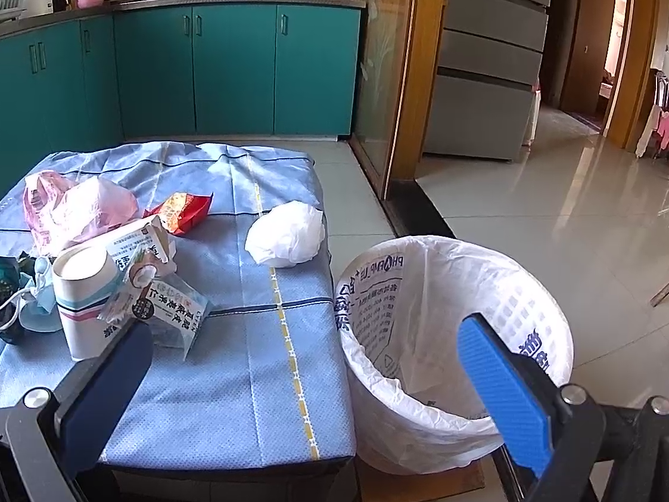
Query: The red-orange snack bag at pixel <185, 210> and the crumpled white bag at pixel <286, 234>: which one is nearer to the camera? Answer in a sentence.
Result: In the depth comparison of the red-orange snack bag at pixel <185, 210> and the crumpled white bag at pixel <286, 234>, the closer one is the crumpled white bag.
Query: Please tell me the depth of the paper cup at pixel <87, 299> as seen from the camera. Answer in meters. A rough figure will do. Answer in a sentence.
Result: The camera sees the paper cup at pixel <87, 299> at a depth of 0.24 meters.
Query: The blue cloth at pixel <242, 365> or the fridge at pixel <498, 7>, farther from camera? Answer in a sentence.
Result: In this photo, of the blue cloth at pixel <242, 365> and the fridge at pixel <498, 7>, the more distant one is the fridge.
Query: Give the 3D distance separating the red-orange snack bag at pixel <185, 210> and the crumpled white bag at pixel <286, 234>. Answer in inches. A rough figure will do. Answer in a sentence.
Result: distance from the red-orange snack bag at pixel <185, 210> to the crumpled white bag at pixel <286, 234> is roughly 6 inches
